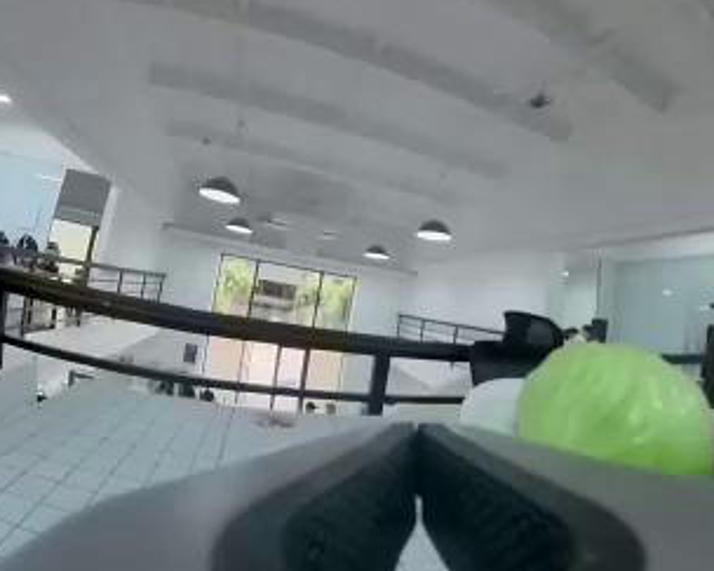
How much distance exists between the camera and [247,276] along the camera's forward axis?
6.240 metres

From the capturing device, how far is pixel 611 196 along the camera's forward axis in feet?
10.856

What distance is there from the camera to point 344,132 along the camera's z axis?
14.627ft

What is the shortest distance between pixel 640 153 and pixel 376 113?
3.176m

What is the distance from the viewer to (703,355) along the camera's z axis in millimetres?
2076

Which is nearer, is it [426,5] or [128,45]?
[426,5]

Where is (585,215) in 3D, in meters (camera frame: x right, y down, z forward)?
(2.704, -0.805, 3.619)

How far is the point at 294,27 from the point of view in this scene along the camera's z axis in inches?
113.13

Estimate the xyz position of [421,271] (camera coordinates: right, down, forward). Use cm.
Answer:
(121.9, -26.0, 663.1)

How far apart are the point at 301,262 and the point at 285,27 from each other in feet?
13.486

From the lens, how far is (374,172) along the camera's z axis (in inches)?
208.65

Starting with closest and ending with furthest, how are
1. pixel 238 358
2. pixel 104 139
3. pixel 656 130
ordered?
pixel 656 130
pixel 104 139
pixel 238 358

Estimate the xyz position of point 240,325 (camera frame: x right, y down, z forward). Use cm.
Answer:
(-38.1, 13.3, 116.1)

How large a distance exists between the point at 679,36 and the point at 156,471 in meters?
3.956

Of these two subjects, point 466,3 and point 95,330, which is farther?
point 95,330

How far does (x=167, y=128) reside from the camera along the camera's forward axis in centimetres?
467.6

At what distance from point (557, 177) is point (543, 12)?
2.467 m

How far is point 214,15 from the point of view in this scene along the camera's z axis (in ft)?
9.016

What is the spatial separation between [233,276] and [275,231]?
1.077m

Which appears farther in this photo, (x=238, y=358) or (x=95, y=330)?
(x=238, y=358)

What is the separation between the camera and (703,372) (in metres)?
2.064

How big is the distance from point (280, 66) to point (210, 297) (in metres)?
3.980

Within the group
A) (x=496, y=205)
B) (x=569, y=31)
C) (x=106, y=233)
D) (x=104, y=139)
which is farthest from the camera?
(x=496, y=205)
